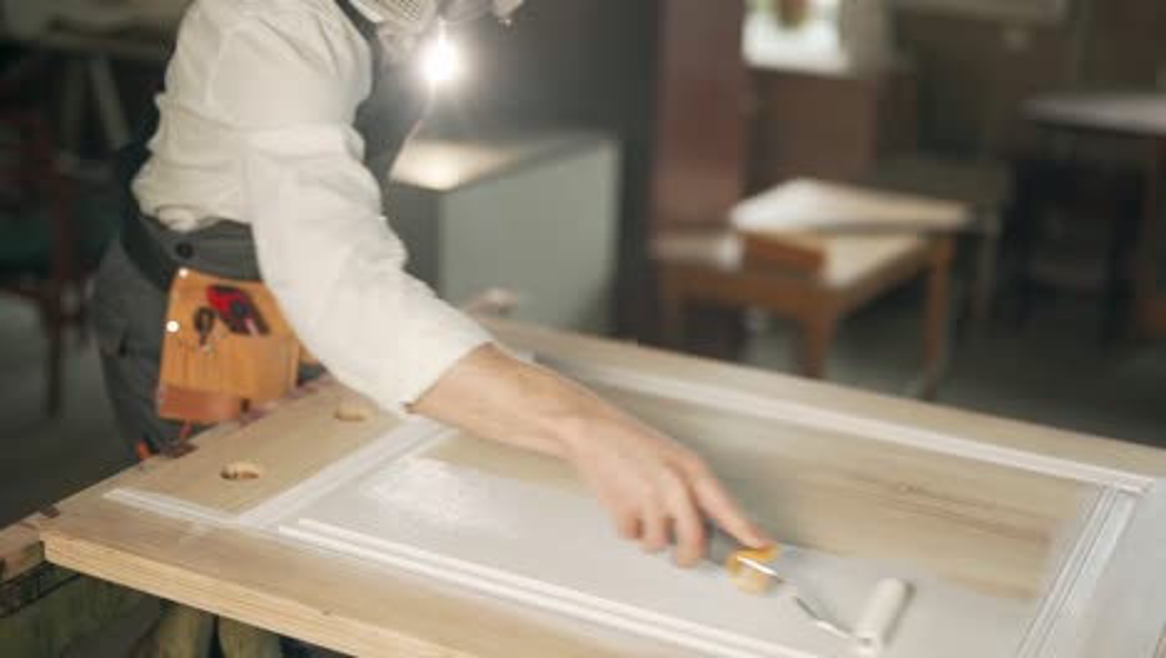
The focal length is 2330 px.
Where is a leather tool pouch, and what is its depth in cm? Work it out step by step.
Pixel: (222, 355)
Edge pixels: (158, 405), (277, 310)
Size in pixels = sqrt((277 - 158)^2 + (405 - 310)^2) = 152 px
True size ≈ 19.0 cm
Distance from the camera = focal length * true size / size in pixels = 2330 * 19.0 / 152 = 291.2 cm
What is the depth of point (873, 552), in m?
2.491
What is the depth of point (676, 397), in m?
2.897
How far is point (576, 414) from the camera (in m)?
2.364
